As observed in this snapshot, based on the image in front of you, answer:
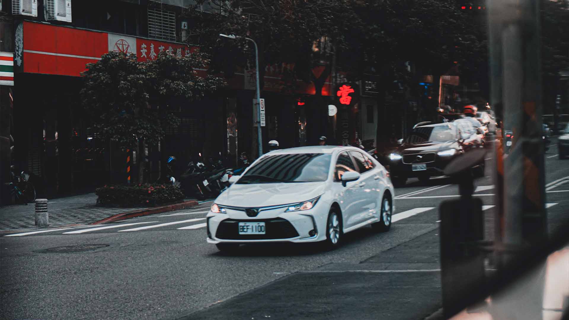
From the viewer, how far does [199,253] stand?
31.9 feet

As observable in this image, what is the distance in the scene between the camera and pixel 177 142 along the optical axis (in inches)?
1190

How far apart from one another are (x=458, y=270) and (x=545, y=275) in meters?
0.41

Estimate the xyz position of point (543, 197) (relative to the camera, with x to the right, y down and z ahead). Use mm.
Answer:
(1175, 171, 3000)

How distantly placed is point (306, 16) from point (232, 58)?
4114 millimetres

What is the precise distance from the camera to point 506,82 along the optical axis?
2.86 meters

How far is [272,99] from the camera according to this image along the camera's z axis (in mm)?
37219

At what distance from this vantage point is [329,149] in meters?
10.5

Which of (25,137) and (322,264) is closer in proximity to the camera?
(322,264)

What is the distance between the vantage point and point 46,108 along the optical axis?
24.2 metres

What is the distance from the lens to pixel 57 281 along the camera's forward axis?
8023 millimetres

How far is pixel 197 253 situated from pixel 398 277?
3.75 meters

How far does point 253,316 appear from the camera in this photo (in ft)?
18.4

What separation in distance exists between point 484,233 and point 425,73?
11.8 meters

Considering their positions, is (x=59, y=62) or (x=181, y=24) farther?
(x=181, y=24)

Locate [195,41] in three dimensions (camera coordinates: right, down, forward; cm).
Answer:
(-385, -515, 2867)

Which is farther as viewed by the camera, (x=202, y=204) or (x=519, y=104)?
(x=202, y=204)

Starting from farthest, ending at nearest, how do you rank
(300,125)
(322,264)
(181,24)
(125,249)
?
(300,125), (181,24), (125,249), (322,264)

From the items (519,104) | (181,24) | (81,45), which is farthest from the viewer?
(181,24)

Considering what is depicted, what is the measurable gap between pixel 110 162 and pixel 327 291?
70.4 feet

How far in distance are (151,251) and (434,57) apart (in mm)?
5372

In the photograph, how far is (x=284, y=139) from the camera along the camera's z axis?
128ft

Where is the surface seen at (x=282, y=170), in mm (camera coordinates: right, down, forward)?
(-25, 163, 9984)
